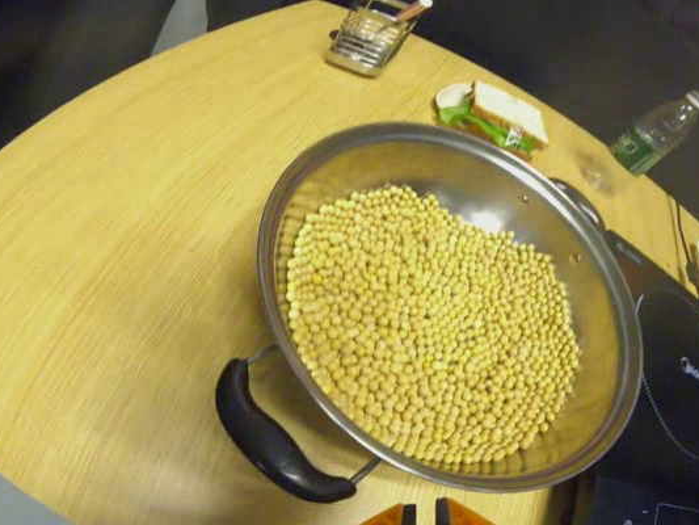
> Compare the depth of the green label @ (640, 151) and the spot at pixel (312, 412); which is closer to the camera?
The spot at pixel (312, 412).
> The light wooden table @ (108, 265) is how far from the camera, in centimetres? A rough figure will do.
23cm.
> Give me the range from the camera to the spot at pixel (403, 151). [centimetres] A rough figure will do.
29cm.
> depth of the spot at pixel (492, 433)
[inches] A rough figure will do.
8in.
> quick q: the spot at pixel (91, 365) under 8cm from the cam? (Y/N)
N.
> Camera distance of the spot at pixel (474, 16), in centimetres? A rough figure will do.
56cm.
